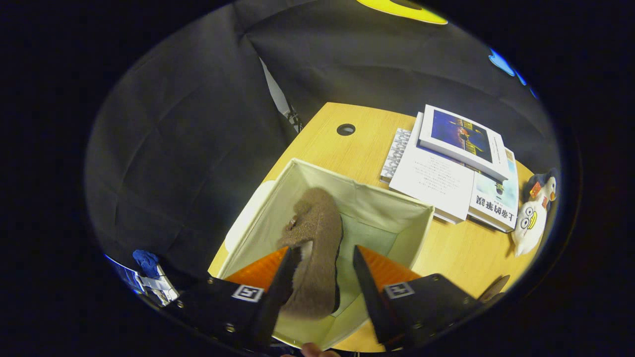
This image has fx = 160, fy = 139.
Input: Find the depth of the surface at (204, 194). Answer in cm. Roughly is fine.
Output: 64
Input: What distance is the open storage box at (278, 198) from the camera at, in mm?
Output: 215
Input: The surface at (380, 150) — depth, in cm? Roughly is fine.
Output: 41
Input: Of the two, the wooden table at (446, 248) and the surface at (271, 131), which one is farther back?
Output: surface at (271, 131)
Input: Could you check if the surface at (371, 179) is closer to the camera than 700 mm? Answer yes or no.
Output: Yes
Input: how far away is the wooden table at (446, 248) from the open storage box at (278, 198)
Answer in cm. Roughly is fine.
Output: 34
